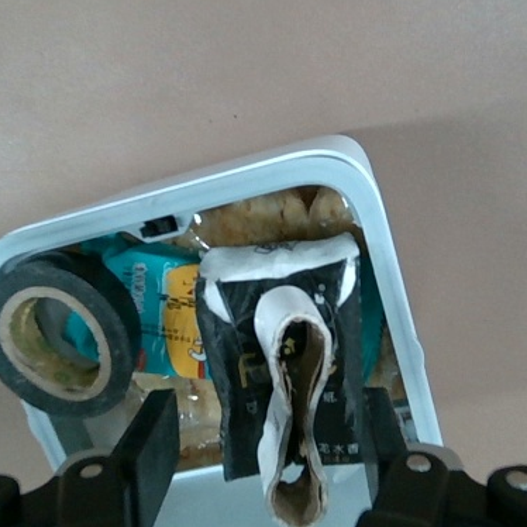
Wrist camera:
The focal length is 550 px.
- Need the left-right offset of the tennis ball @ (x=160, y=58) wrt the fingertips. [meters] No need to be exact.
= can't see any tennis ball
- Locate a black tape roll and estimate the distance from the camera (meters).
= (x=58, y=334), 0.20 m
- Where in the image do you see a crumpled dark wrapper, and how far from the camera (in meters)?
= (x=236, y=361), 0.17 m
